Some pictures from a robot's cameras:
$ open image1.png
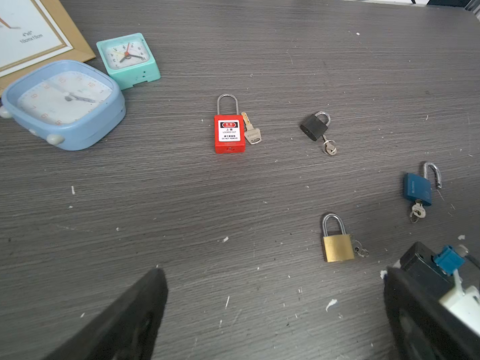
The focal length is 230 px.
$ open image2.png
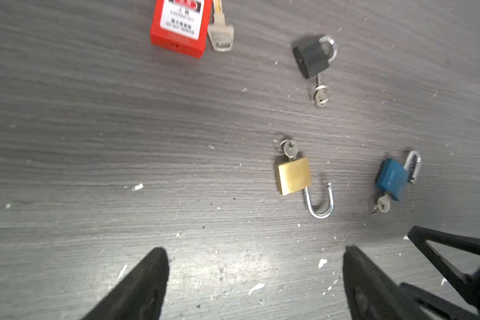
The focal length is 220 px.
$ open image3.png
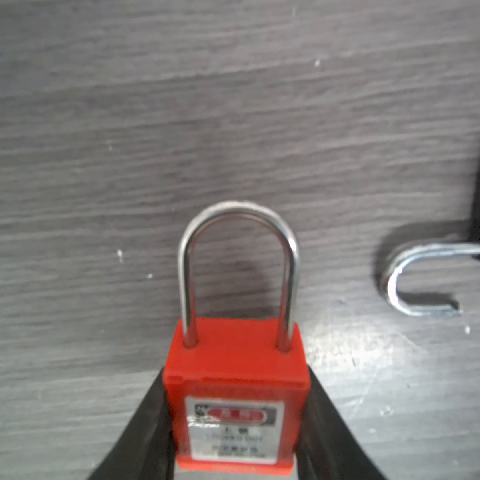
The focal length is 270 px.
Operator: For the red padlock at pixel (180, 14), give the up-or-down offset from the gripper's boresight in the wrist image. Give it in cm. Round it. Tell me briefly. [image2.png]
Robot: Jog 9 centimetres up.
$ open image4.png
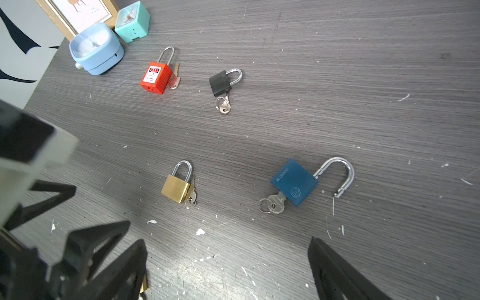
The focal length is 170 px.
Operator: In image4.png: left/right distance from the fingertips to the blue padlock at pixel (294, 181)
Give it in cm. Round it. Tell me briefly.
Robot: Probably 7 centimetres to the right.
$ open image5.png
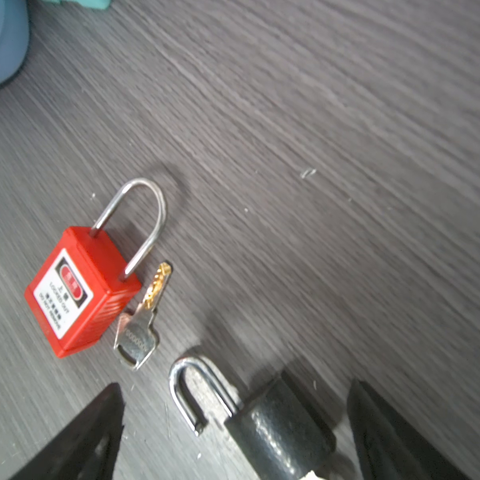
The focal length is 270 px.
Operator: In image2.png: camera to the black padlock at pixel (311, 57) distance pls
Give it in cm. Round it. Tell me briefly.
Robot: Around 22 centimetres.
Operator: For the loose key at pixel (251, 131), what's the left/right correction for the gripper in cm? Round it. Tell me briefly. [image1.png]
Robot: That's 3 centimetres to the left.
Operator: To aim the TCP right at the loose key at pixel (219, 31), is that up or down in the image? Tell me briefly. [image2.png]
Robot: Go up.
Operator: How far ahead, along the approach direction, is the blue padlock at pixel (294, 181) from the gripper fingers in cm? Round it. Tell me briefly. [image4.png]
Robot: 8 centimetres from the fingertips.
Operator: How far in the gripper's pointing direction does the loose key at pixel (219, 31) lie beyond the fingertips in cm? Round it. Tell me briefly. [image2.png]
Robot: Close to 15 centimetres.
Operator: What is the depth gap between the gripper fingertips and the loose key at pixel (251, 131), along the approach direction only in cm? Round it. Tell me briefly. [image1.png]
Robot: Estimated 24 centimetres.
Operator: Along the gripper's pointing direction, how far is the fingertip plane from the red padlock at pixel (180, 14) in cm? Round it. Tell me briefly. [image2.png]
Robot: Approx. 12 centimetres.
